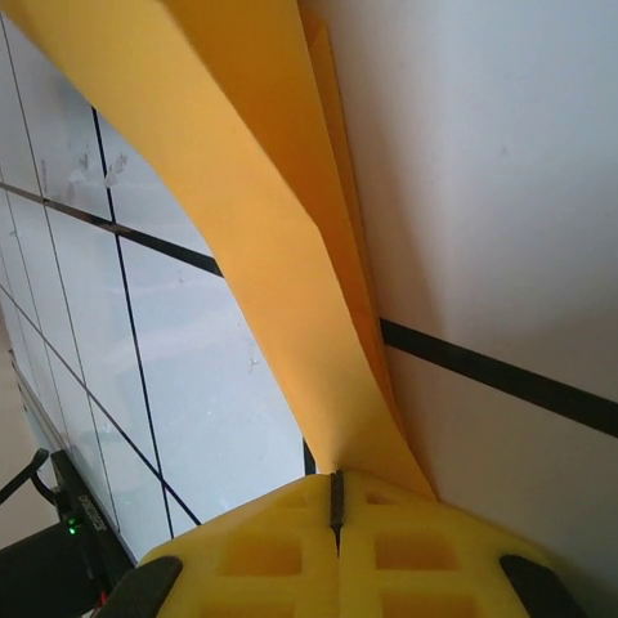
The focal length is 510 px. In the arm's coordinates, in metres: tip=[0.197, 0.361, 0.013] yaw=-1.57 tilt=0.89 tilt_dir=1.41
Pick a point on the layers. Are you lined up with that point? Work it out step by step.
Layers: at (265, 193)
Spot straight below the gripper: (356, 492)
Gap right in the image ≈ -0.011 m
Gap up in the image ≈ 0.055 m
Image right, in the arm's axes = (cos(yaw), sin(yaw)) = (cos(-1.57), sin(-1.57)) = (0.001, -1.000)
Image up, in the arm's axes = (-sin(yaw), cos(yaw)) = (1.000, 0.001)
Move = gap right * image right + gap up * image up = -0.011 * (0.001, -1.000) + 0.055 * (1.000, 0.001) = (0.055, 0.011) m
New position = tip + move = (0.197, 0.361) + (0.055, 0.011) = (0.252, 0.372) m
Length of the move = sqrt(0.055^2 + 0.011^2) = 0.056 m
Lined up (within 0.02 m)? 0.056 >= 0.02, so no
